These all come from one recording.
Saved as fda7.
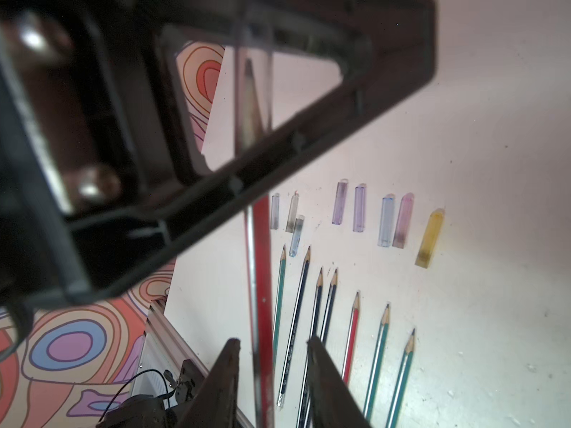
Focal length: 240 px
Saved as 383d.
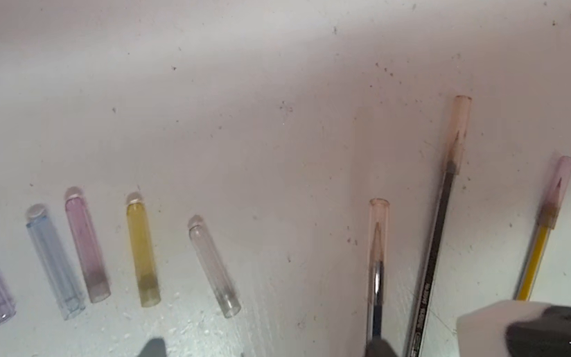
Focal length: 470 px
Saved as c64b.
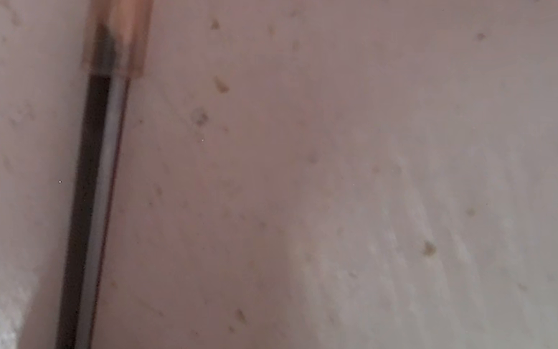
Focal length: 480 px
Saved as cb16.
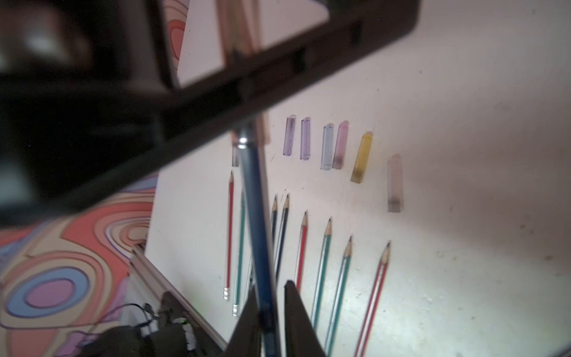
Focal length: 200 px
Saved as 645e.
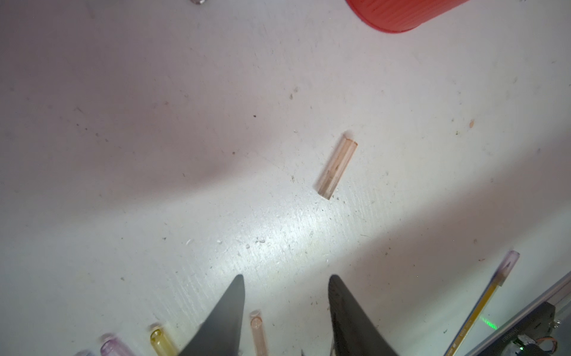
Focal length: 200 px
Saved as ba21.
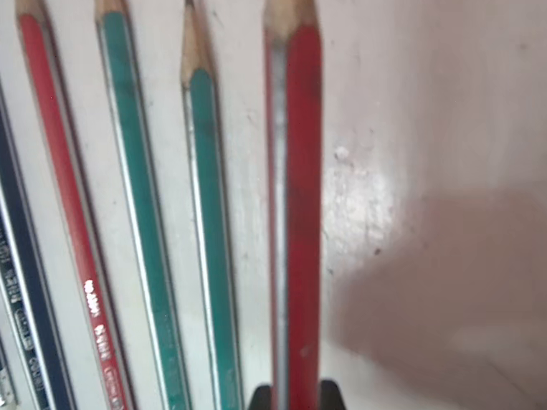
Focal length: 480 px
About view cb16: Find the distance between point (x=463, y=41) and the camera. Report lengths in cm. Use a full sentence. From where the picture was taken, point (x=463, y=41) is about 18.8 cm away.
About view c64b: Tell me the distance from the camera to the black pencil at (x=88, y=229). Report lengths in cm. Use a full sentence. The black pencil at (x=88, y=229) sits 8.6 cm from the camera.
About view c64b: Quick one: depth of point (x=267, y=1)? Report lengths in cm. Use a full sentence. The camera depth at point (x=267, y=1) is 8.4 cm.
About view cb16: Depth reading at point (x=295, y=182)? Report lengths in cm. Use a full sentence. Point (x=295, y=182) sits 26.4 cm from the camera.
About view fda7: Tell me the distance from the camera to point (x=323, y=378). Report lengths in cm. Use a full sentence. The range from the camera to point (x=323, y=378) is 7.2 cm.
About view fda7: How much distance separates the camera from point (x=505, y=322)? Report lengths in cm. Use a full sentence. Relative to the camera, point (x=505, y=322) sits at a depth of 18.8 cm.
